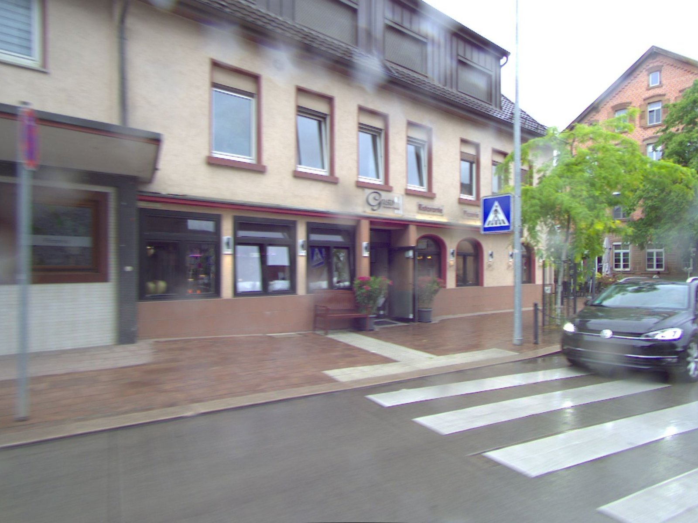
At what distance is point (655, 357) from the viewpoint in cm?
586

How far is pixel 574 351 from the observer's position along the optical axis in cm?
644

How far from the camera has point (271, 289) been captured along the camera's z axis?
9646 millimetres

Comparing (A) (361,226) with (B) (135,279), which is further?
(A) (361,226)

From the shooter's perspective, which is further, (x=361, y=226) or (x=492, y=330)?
(x=492, y=330)

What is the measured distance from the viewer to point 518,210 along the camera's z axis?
36.5 ft

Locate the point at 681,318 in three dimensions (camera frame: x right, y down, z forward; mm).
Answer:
(4671, 769, 5917)

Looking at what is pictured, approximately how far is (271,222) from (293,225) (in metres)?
0.53

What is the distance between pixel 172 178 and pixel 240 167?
1.45 metres

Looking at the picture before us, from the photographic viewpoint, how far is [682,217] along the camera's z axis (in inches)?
955

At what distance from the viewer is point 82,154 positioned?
662 centimetres

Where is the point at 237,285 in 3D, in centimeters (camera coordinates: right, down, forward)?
(-239, 49, 928)

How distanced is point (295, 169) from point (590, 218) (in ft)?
21.2

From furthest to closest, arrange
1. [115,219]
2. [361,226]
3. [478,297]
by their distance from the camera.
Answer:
[478,297] → [361,226] → [115,219]

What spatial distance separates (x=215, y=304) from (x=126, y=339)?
1.76 meters

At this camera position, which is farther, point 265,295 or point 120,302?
point 265,295

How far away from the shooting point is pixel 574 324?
22.5ft

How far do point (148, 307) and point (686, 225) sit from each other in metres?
27.6

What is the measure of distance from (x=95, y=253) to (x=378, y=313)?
7.71m

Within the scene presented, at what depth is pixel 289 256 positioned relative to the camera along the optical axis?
393 inches

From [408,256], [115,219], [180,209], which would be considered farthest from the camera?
[408,256]

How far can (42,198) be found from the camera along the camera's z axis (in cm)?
687

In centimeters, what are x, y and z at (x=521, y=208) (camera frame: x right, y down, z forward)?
(450, -132, 1111)
